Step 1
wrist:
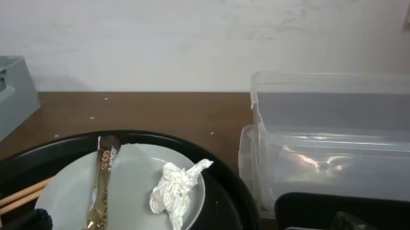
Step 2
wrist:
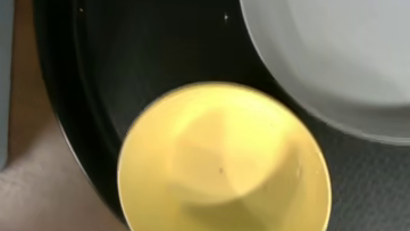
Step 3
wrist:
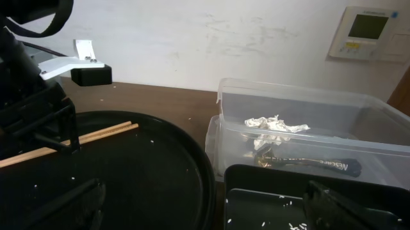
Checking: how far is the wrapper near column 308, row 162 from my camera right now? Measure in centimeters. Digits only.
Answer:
29.9
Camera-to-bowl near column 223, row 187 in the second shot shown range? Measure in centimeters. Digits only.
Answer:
24.8
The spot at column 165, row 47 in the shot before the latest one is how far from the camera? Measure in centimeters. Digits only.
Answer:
24.8
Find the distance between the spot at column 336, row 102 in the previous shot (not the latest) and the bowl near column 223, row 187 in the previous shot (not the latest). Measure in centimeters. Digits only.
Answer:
9.3
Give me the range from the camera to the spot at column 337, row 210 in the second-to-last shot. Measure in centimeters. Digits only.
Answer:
23.3
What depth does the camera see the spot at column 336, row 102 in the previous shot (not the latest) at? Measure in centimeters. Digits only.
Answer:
21.7
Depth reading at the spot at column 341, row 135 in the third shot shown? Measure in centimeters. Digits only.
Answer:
45.7
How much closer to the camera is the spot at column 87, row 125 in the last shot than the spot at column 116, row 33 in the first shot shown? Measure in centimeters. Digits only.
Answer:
17.7
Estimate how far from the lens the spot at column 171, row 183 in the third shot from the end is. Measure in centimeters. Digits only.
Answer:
36.0
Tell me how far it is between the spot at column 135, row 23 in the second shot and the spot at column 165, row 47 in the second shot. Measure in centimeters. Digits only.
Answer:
2.5
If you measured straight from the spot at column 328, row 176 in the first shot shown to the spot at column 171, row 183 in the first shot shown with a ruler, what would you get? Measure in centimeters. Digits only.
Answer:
17.8
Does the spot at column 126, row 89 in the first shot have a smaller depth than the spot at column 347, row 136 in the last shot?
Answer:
no
